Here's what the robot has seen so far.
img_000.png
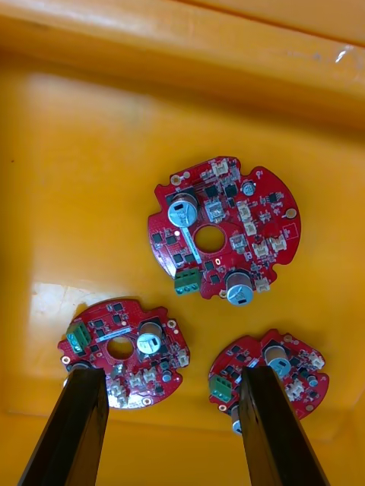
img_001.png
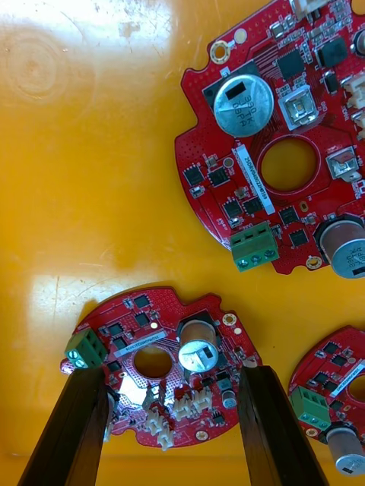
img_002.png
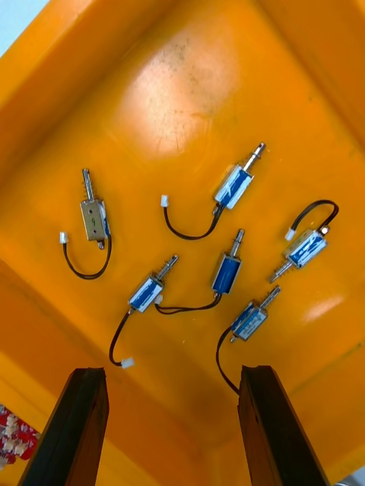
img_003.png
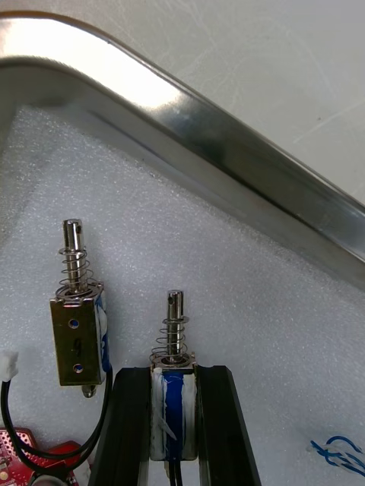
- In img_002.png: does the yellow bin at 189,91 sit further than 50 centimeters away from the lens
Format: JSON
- {"answer": false}
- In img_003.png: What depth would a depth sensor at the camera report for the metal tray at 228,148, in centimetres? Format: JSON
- {"answer_cm": 7.1}
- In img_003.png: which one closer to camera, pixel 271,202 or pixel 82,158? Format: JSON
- {"answer": "pixel 271,202"}
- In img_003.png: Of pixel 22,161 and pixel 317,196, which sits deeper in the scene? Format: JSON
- {"answer": "pixel 22,161"}
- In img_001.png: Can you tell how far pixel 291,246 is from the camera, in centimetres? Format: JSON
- {"answer_cm": 11.6}
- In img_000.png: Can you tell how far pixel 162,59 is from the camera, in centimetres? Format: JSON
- {"answer_cm": 15.2}
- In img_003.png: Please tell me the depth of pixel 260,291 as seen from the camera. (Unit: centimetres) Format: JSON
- {"answer_cm": 10.8}
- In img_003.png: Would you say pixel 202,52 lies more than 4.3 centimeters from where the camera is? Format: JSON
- {"answer": true}
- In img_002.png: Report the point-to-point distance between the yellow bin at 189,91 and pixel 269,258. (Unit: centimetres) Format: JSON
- {"answer_cm": 14.0}
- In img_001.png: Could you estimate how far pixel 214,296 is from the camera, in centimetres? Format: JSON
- {"answer_cm": 13.0}
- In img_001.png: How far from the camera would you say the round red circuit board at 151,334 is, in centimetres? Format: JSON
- {"answer_cm": 13.6}
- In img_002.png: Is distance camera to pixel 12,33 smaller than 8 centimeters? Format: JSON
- {"answer": false}
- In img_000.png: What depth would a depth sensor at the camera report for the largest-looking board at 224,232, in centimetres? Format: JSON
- {"answer_cm": 18.1}
